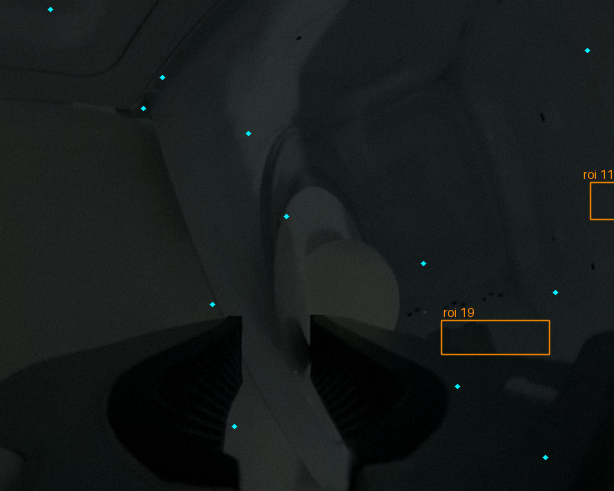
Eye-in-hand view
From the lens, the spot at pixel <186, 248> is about 5 inches away.
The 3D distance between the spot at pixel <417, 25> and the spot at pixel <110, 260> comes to 10 inches.
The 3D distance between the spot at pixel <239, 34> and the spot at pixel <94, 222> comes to 4 inches.
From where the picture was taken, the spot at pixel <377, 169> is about 12 inches away.
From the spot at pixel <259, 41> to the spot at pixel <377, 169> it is 10 inches.
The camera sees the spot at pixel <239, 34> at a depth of 3 inches.
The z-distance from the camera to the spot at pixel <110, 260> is 4 inches.
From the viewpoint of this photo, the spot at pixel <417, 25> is 5 inches away.
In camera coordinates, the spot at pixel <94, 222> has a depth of 3 inches.
